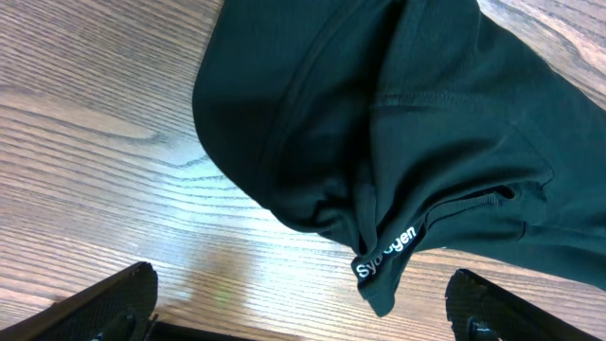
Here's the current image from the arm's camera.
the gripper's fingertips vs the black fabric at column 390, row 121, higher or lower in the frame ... Lower.
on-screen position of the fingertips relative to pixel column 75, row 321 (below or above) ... Above.
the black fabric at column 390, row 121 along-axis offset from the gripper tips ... 11.5 centimetres.
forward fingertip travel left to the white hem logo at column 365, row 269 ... 8.8 centimetres.
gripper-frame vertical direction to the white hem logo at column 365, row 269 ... Down.
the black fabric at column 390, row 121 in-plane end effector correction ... Right by 5.4 centimetres; up by 1.6 centimetres.
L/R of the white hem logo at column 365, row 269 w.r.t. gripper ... Right.
